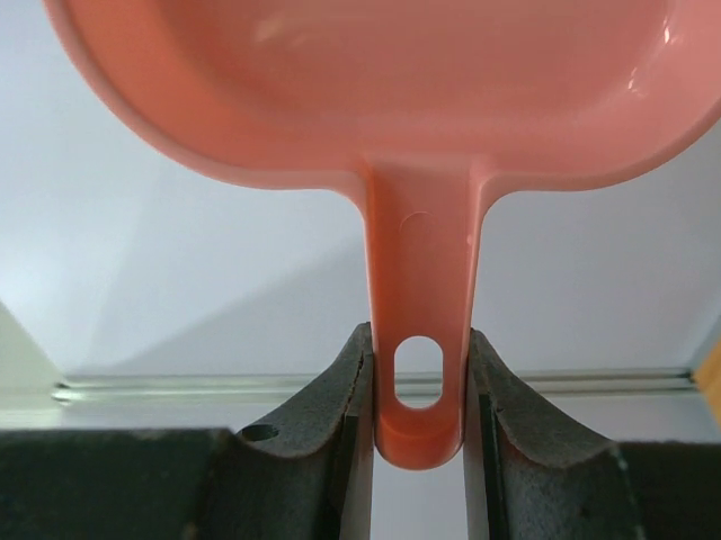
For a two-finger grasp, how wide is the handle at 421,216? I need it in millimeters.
23

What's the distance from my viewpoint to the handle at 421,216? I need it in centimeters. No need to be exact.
11

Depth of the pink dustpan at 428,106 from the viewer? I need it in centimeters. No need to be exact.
12

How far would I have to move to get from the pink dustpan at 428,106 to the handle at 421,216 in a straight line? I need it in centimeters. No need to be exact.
3

